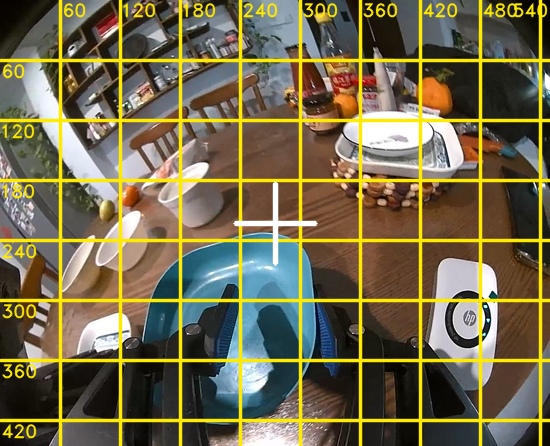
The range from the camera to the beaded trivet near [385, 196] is 195 mm.
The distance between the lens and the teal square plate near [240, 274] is 160 mm.
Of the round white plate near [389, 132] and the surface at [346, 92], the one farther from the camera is the surface at [346, 92].
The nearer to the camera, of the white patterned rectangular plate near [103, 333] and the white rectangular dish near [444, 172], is the white rectangular dish.
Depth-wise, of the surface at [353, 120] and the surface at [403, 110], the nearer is the surface at [353, 120].
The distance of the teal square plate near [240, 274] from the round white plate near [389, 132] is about 244 mm.
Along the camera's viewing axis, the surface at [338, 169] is 232 mm out.
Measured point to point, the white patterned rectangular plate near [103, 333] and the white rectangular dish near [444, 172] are 437 mm apart.
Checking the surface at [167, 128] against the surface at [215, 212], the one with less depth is the surface at [215, 212].
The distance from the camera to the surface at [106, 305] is 251 mm.
